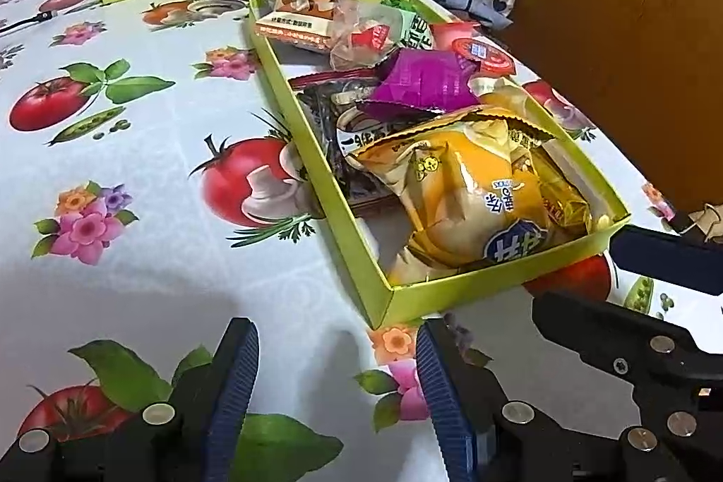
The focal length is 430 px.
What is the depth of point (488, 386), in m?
0.087
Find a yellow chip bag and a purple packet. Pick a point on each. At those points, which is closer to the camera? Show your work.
Yellow chip bag: pixel (471, 210), depth ≈ 15.3 cm
Purple packet: pixel (424, 80), depth ≈ 19.9 cm
Comparison: 15.3 < 19.9
Closer: yellow chip bag
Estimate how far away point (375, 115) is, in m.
0.206
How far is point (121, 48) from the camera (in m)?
0.315
